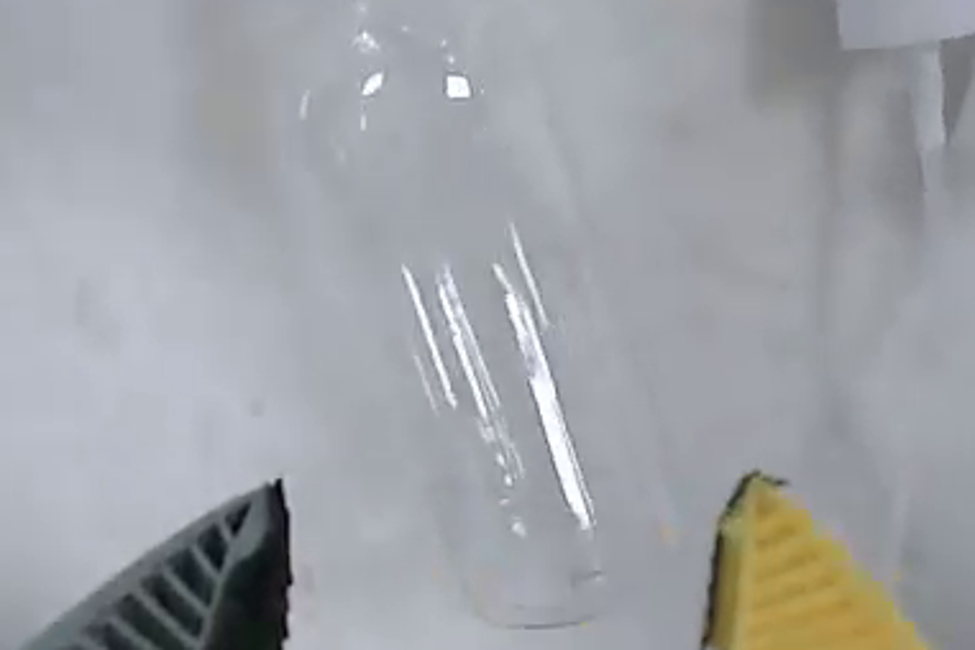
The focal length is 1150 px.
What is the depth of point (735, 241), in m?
0.197
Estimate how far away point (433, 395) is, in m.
0.204
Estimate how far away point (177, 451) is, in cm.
20.6
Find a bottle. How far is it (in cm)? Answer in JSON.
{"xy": [467, 275], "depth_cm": 19.8}
